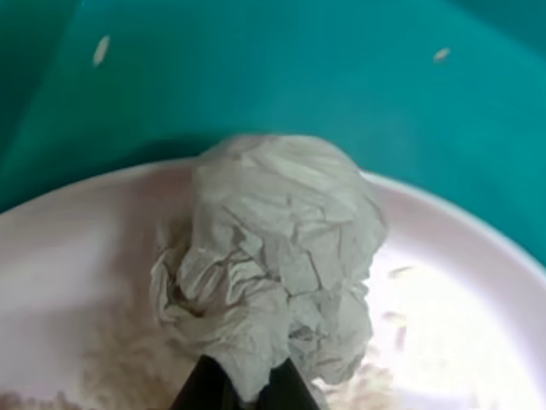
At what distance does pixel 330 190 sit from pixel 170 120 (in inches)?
1.57

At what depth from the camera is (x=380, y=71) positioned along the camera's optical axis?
5.02 inches

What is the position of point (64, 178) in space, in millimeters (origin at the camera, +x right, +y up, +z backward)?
(-46, 6, -117)

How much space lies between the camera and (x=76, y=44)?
11.5cm

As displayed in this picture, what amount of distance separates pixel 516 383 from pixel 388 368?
3.1 centimetres

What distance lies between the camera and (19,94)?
11.0cm

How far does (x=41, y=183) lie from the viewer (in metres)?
0.117

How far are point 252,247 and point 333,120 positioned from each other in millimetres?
42

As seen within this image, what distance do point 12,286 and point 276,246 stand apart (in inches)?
2.20

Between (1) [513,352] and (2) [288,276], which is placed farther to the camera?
(1) [513,352]

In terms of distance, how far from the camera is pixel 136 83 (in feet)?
0.387

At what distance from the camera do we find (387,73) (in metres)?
0.128

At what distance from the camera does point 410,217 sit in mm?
119

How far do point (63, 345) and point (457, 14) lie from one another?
0.117 m

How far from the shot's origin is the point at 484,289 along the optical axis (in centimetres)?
12.6

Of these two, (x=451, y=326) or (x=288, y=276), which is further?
(x=451, y=326)

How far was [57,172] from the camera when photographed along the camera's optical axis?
0.383 ft

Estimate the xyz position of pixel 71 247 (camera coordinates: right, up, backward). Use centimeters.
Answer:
(-4.2, -0.9, -11.1)

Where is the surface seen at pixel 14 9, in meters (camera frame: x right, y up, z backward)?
(-0.050, 0.038, -0.101)
